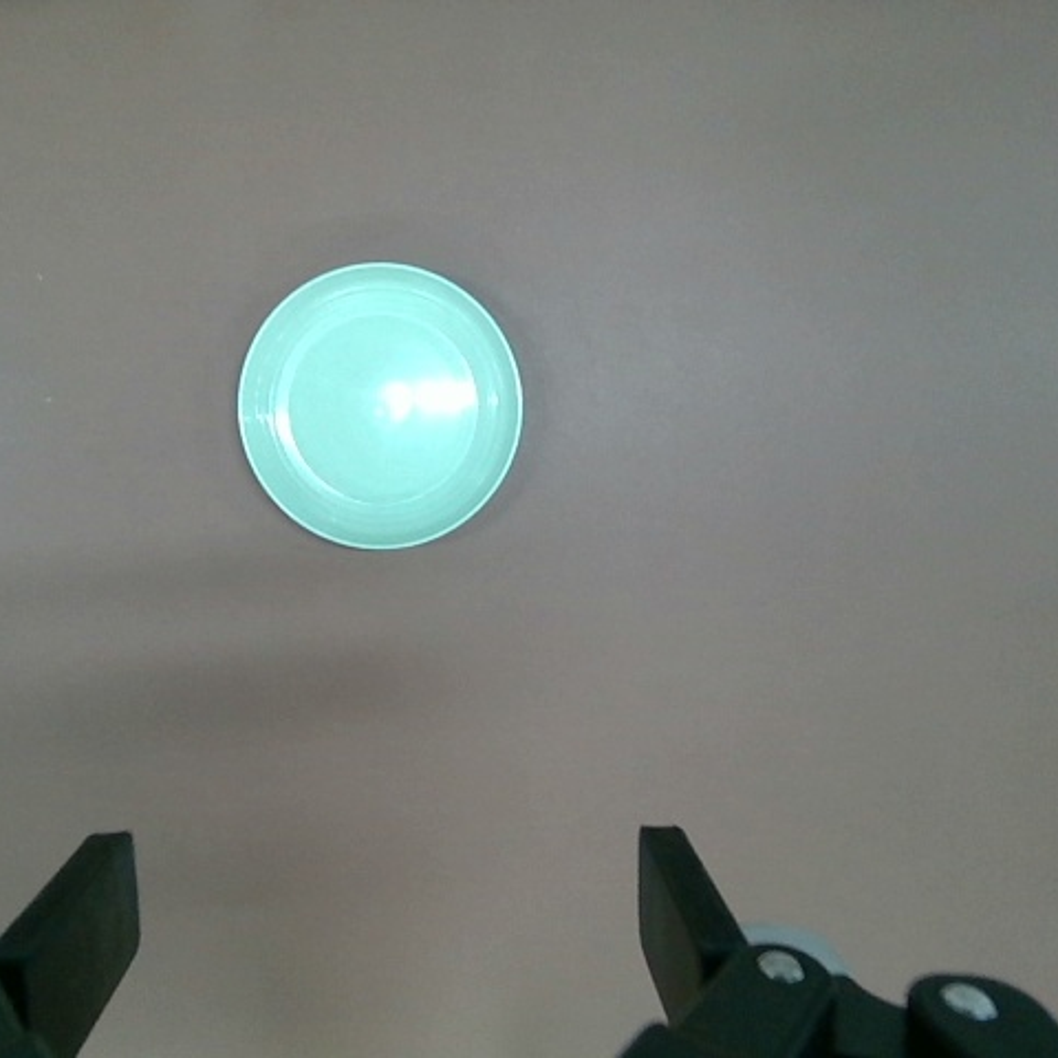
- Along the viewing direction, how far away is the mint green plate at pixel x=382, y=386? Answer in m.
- Its depth is about 0.610 m.
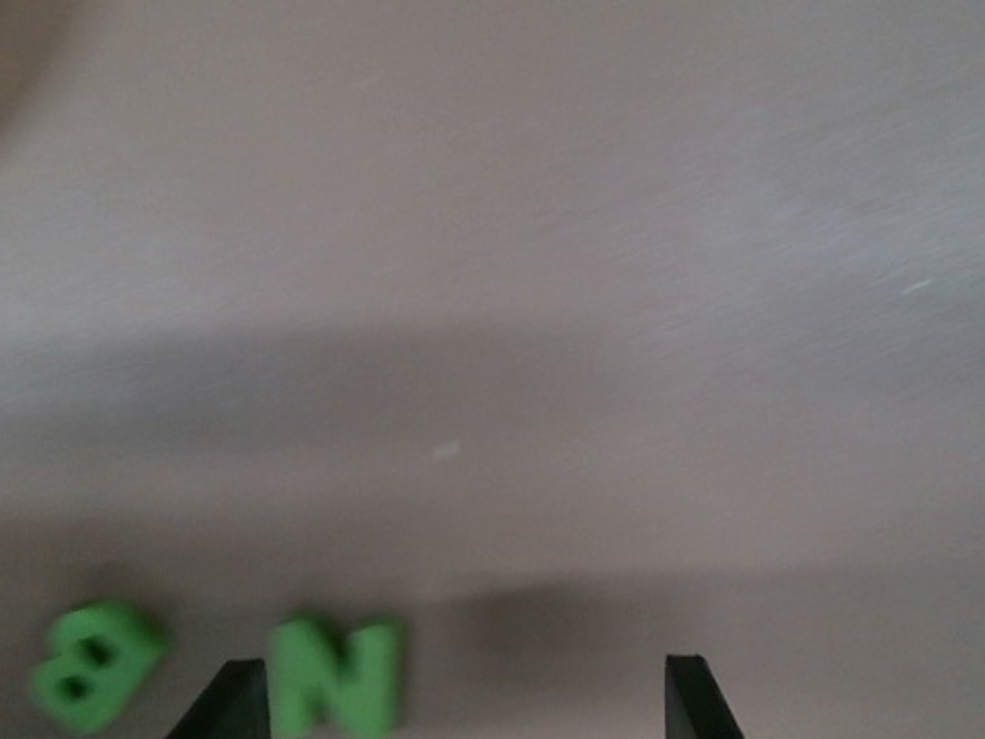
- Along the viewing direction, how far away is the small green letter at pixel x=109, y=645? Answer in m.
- Its depth is about 0.210 m.
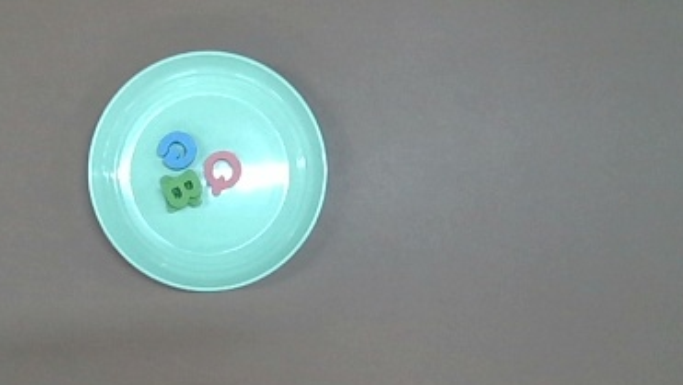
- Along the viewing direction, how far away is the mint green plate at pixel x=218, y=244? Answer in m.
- Its depth is about 0.611 m.
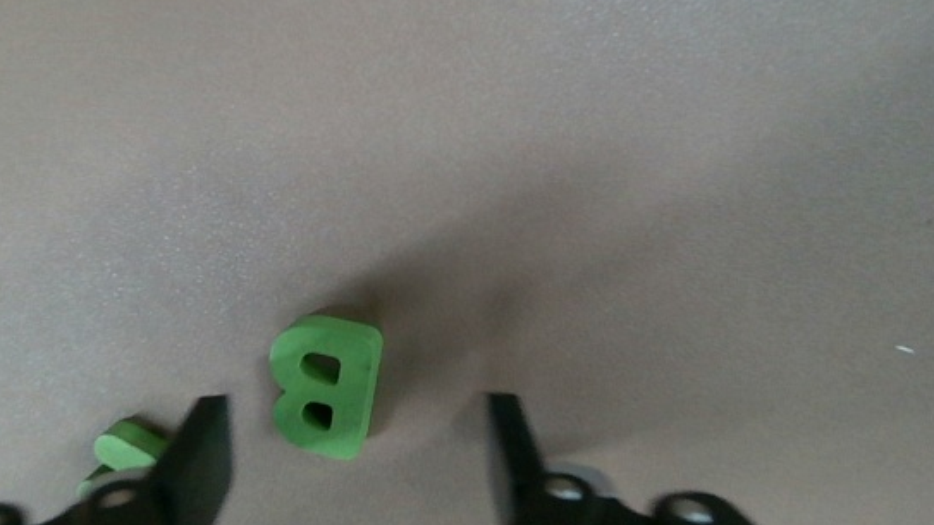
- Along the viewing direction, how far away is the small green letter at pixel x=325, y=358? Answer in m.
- Its depth is about 0.160 m.
